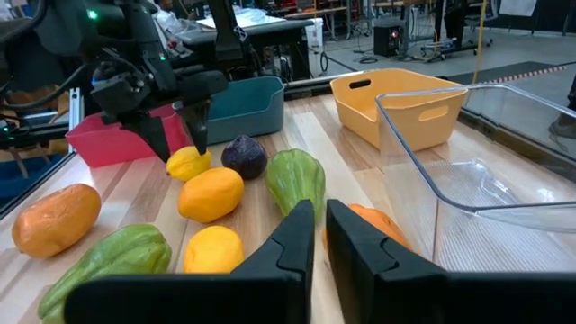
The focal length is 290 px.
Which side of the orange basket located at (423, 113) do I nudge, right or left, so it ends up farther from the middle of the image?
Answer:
Left.
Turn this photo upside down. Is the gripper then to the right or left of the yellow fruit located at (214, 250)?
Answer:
Left.
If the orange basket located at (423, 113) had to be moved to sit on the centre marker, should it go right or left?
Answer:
Left.
